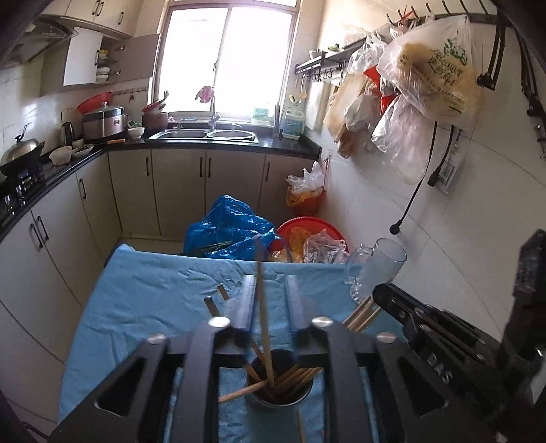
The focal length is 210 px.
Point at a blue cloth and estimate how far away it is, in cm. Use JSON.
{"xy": [153, 300], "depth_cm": 35.5}
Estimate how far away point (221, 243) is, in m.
0.744
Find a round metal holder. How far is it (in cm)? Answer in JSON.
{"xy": [309, 388], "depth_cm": 19.6}
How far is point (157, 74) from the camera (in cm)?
124.2
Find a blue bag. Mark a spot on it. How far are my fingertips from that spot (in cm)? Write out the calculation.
Where the fingertips would meet: at (271, 281), depth ≈ 13.1 cm
Blue bag: at (228, 228), depth ≈ 80.2 cm
Ahead = object depth − fingertip depth = 80.2 − 13.1 = 67.1 cm
Right of the fingertips ≈ -16.5 cm
Down from the fingertips ≈ -2.9 cm
Distance = √(ahead² + right² + down²) = √(67.1² + (-16.5)² + (-2.9)²) = 69.2 cm
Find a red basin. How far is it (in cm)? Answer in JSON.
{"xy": [307, 224], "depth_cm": 91.1}
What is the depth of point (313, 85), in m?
1.270
